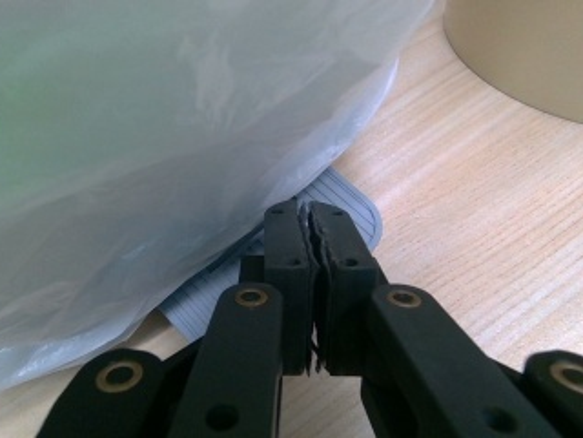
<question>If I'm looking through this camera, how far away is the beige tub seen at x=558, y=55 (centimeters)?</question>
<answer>Roughly 14.6 centimeters.</answer>
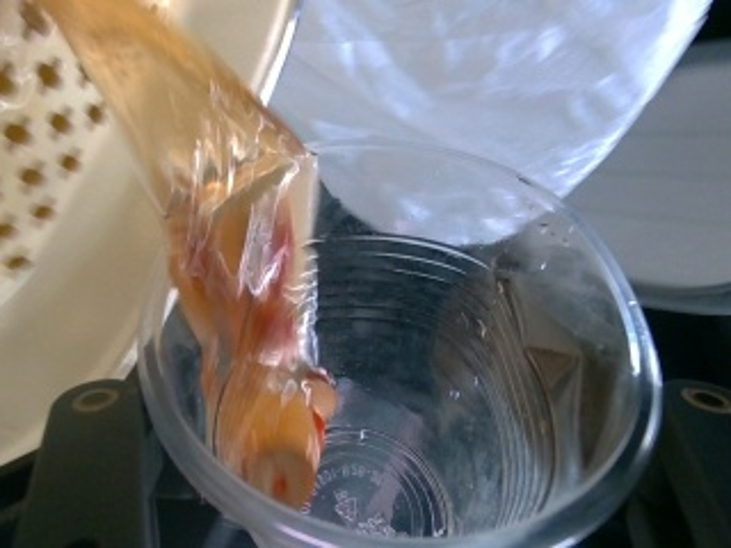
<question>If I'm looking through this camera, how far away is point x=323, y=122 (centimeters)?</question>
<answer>Roughly 24.4 centimeters.</answer>
